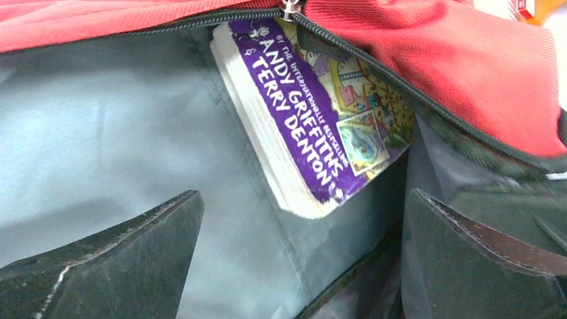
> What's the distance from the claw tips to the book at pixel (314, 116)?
approx. 3 in
